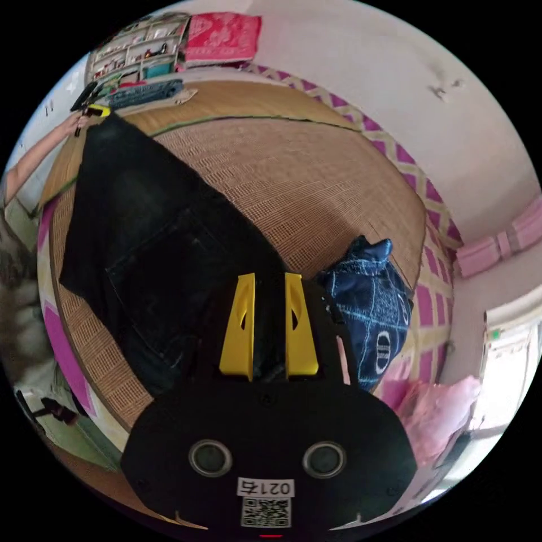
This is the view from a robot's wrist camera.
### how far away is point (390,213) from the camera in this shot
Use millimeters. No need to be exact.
627

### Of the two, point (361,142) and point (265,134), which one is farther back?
point (361,142)

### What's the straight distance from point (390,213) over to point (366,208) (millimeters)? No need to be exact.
218

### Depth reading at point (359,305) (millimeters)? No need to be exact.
291

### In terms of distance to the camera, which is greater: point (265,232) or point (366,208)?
point (366,208)

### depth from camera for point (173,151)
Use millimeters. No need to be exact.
338

